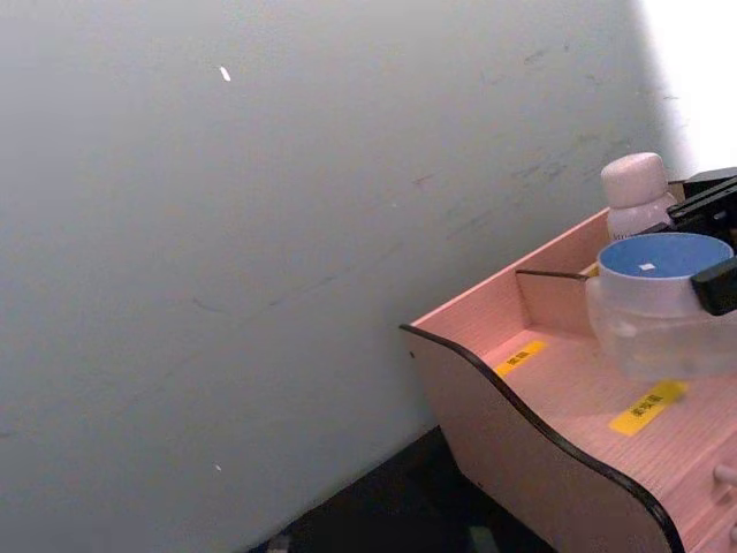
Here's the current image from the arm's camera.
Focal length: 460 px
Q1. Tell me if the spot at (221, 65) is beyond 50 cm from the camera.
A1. nope

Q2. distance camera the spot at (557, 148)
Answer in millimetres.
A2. 437

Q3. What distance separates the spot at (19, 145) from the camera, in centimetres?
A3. 29.6

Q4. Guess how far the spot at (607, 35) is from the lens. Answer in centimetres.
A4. 43.0

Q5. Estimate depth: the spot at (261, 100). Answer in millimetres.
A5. 340

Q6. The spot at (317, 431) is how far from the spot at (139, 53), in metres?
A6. 0.332

